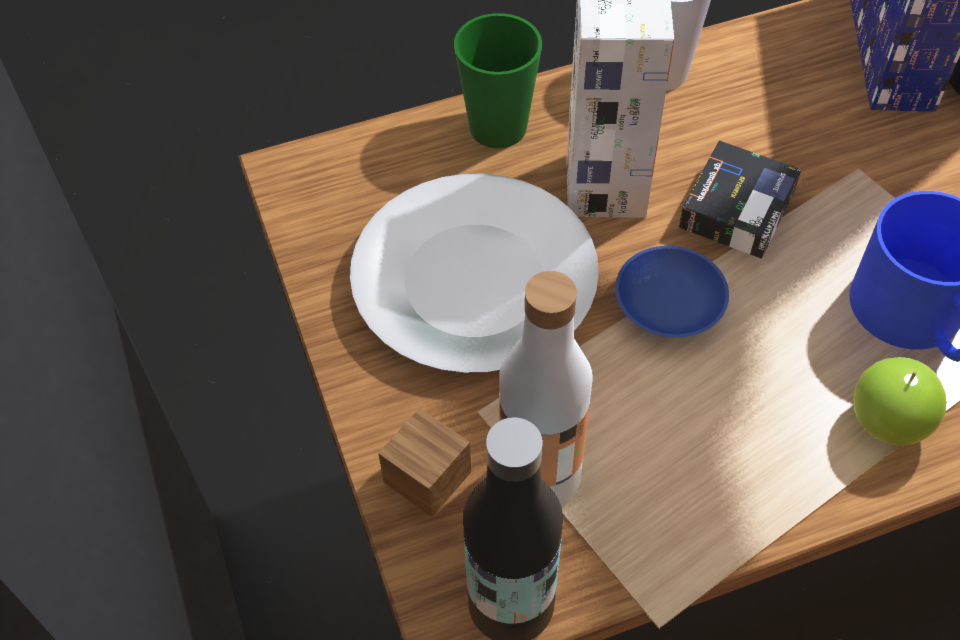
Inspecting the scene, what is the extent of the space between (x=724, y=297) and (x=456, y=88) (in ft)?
3.79

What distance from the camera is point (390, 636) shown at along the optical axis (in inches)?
57.71

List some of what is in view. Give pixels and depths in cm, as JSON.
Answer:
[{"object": "bottle", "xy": [550, 380], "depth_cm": 72.4}, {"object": "cup", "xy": [498, 92], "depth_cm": 99.1}]

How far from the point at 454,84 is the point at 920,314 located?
1.25 meters

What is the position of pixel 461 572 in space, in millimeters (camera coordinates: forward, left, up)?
(832, 13, -178)

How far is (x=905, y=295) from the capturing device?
0.88 metres

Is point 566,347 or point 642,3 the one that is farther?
point 642,3

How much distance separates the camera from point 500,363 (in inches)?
35.75

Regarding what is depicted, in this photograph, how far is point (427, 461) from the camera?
2.724ft

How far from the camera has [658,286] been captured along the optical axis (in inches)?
37.91

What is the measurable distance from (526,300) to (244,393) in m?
1.06

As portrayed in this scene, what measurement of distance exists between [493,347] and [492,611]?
9.28 inches

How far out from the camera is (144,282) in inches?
70.17

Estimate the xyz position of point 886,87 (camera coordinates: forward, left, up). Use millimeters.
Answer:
(1055, -364, 208)

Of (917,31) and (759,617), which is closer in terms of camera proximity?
(917,31)

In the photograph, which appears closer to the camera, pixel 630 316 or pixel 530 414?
pixel 530 414

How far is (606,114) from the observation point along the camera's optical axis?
910mm

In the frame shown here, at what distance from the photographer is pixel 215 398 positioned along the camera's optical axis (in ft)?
5.46
